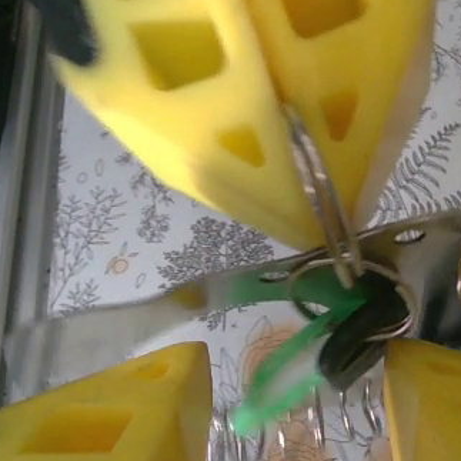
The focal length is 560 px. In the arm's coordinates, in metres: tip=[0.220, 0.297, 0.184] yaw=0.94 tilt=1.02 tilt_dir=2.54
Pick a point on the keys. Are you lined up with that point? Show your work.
Keys: at (396, 299)
Spot straight below the gripper: (316, 458)
Error right in the picture ~ 0.017 m
Error up in the picture ~ 0.007 m
Picture right, in the arm's axes = (cos(yaw), sin(yaw)) = (cos(0.94), sin(0.94)) = (0.590, 0.808)
Picture up, in the arm's axes = (-sin(yaw), cos(yaw)) = (-0.808, 0.590)
Move = error right * picture right + error up * picture up = 0.017 * (0.590, 0.808) + 0.007 * (-0.808, 0.590) = (0.004, 0.018) m
New position = tip + move = (0.220, 0.297) + (0.004, 0.018) = (0.224, 0.315) m
Length of the move = sqrt(0.004**2 + 0.018**2) = 0.018 m
Lined up (within 0.02 m)? 0.018 < 0.02, so yes
